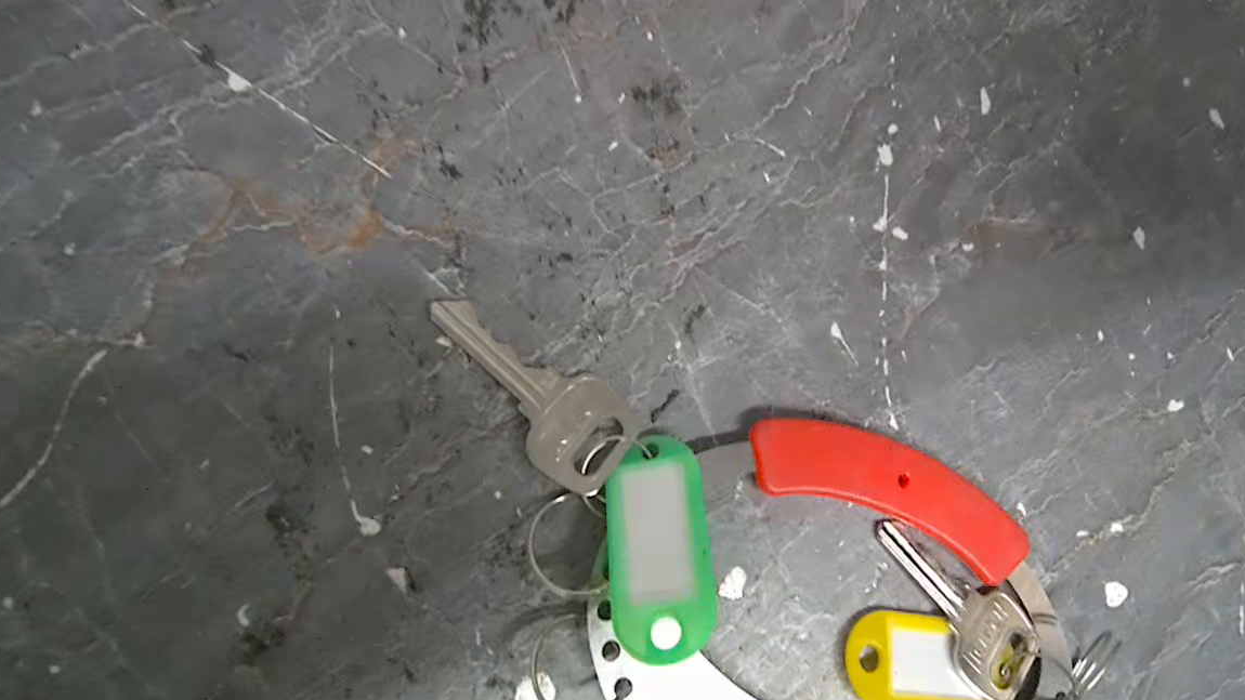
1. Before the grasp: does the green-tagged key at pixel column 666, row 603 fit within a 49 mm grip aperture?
yes
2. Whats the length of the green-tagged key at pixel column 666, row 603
47 mm
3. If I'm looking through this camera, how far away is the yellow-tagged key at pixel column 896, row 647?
182 mm
